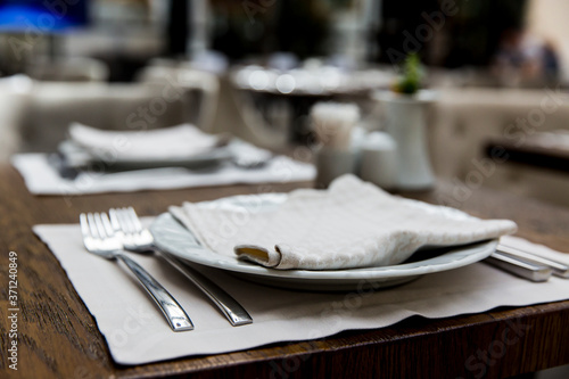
- What's the as-the-crow-flies distance from the white paper placemat @ (153, 176) to the silver knife @ (519, 266) (inches)?
= 19.6
- Give an estimate of the overall length of the white paper placemat @ (153, 176). Measure in inches.
= 13.4
- real length of the white ceramic plate @ (314, 279) (inches)?
= 9.7
